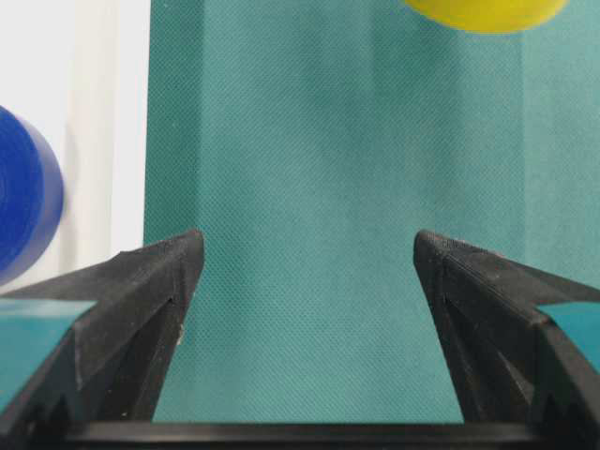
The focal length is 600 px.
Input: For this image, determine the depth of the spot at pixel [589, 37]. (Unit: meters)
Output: I'd estimate 0.243 meters.
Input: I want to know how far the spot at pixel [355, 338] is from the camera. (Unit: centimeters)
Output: That's 22.8 centimeters.
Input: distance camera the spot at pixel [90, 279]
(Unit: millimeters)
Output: Its depth is about 119 millimeters.
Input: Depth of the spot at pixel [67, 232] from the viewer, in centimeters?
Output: Somewhere near 22.9 centimeters.
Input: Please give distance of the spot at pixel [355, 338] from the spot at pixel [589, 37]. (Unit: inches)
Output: Looks like 6.1 inches.
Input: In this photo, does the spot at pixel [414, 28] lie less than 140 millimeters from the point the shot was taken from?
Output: No
